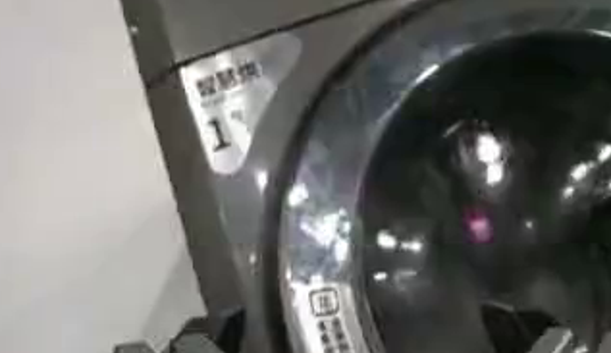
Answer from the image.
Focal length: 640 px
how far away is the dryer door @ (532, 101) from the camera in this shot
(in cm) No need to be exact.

About 65 centimetres

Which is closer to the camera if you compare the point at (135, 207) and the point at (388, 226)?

The point at (388, 226)

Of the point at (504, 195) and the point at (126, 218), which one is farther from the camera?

The point at (126, 218)

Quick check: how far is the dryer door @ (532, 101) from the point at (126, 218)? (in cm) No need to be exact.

About 97 centimetres

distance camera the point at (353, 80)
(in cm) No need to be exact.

About 63 centimetres

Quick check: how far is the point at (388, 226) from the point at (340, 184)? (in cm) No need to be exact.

About 7 centimetres

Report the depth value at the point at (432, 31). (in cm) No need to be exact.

About 63 centimetres

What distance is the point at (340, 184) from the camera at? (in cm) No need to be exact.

About 60 centimetres

